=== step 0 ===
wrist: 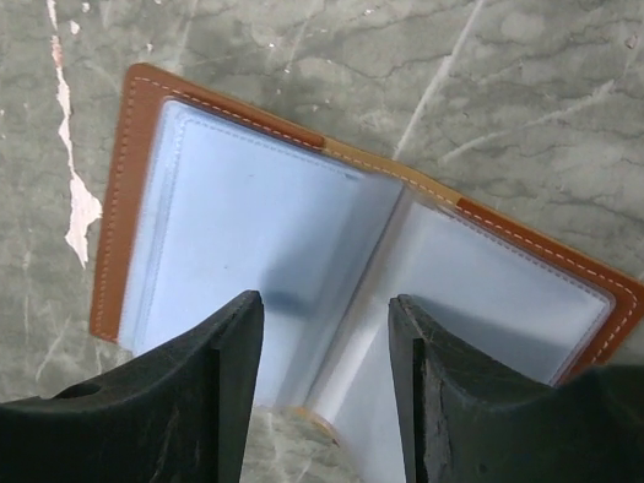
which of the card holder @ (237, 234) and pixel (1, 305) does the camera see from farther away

pixel (1, 305)

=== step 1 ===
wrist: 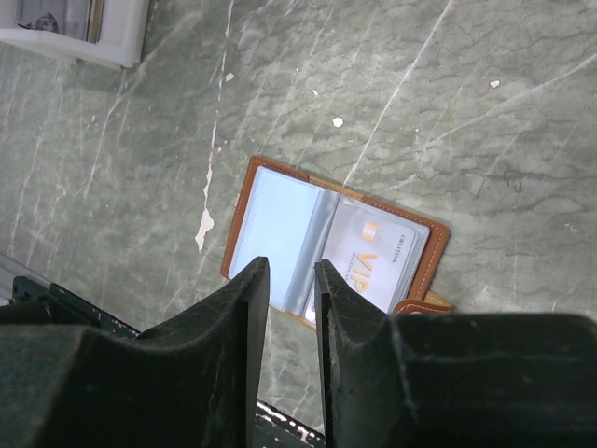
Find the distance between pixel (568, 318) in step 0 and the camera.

around 13.5 cm

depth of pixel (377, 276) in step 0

around 15.4 cm

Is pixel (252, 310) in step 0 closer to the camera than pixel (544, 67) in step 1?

yes

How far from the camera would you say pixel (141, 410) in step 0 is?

around 6.6 cm

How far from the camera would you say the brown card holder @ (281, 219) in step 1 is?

around 26.7 cm

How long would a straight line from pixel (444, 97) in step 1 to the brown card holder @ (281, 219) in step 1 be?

around 13.4 cm

